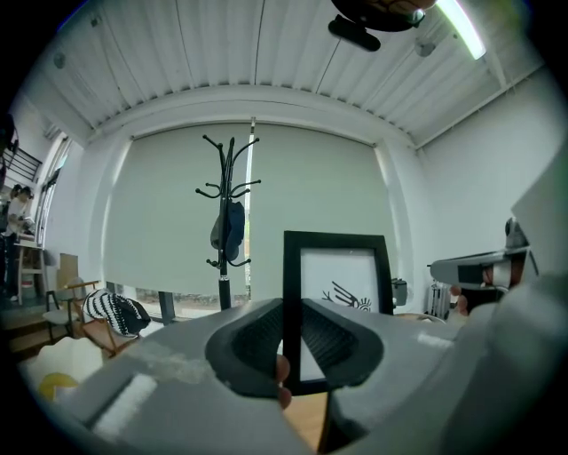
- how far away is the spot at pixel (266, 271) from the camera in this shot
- about 106.3 cm
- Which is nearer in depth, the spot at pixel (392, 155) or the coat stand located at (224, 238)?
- the coat stand located at (224, 238)
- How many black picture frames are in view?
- There is one black picture frame.
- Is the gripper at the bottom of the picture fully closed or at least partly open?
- At least partly open
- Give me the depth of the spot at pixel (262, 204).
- about 114.4 cm
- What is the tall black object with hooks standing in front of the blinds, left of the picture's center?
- It is a coat stand.
